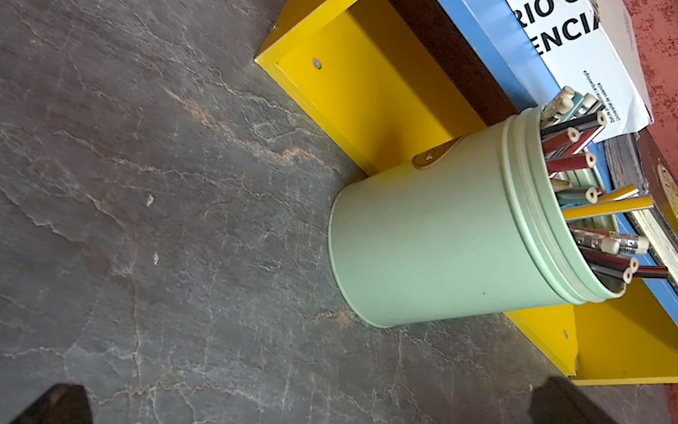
Q1. Seen from the camera, which is farther off, the point at column 322, row 101 or the point at column 80, row 335?
A1. The point at column 322, row 101.

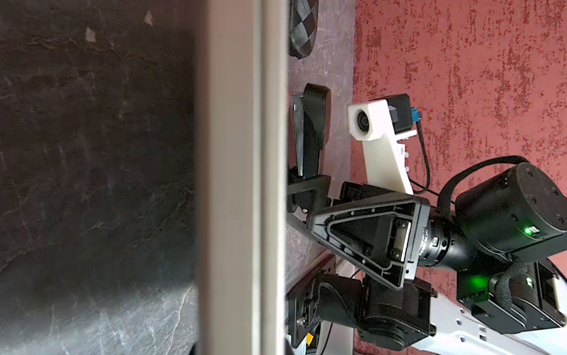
Q2. Seen from the camera, which is farther off, the point at column 12, row 284 or the point at column 105, row 40?
A2. The point at column 105, row 40.

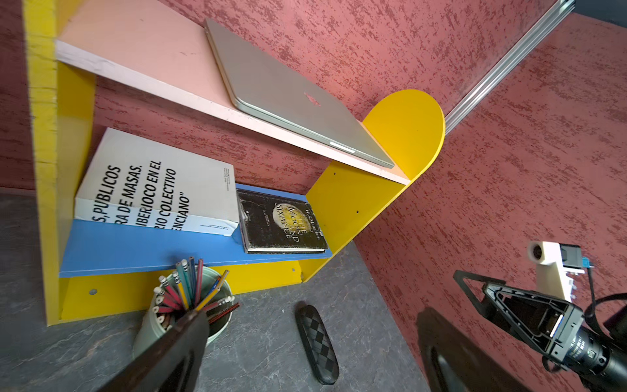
Q3. Seen from the camera, which is farther off, the point at column 297, row 286 or the point at column 114, row 140?
A3. The point at column 297, row 286.

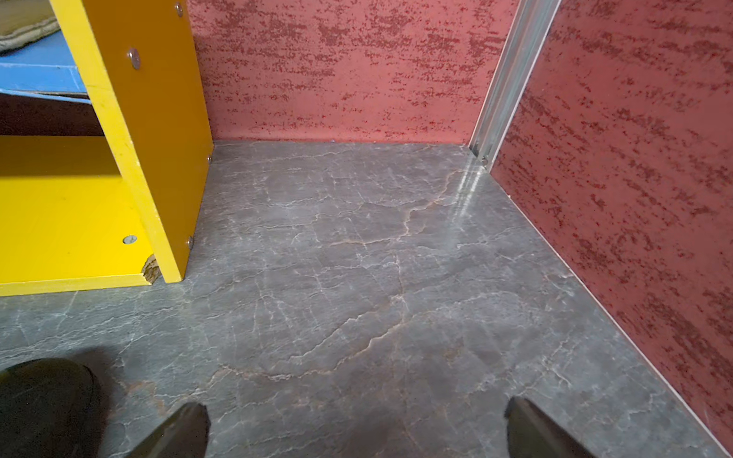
Q4. Seen from the camera, which is farther off, the point at column 476, row 57 or the point at column 651, row 446?
A4. The point at column 476, row 57.

